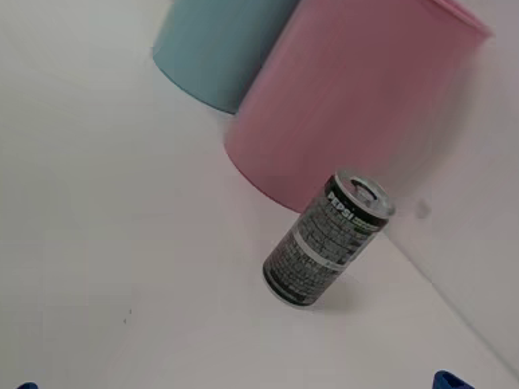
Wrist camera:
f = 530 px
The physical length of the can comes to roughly 11 cm.
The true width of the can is 5 cm.
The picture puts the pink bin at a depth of 44 cm.
